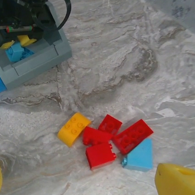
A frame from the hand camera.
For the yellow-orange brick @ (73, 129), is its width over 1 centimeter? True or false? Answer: true
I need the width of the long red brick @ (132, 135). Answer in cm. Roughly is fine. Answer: 3 centimeters
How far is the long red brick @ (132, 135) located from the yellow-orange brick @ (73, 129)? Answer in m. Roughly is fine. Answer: 0.10 meters
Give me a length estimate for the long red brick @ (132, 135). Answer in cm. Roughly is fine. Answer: 7 centimeters
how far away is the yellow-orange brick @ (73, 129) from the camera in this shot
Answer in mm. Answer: 317 millimeters
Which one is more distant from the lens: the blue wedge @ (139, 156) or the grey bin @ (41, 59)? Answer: the grey bin
